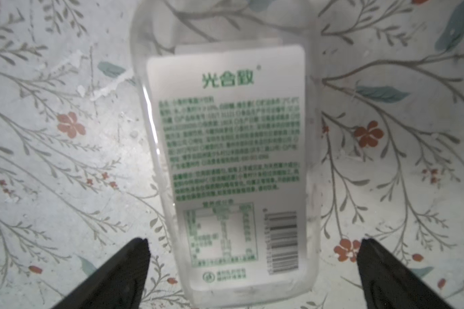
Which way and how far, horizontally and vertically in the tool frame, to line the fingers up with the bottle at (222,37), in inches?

Go 0.7 inches to the left and 2.9 inches up.

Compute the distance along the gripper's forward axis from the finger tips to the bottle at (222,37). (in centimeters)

Still 5.4 centimeters.

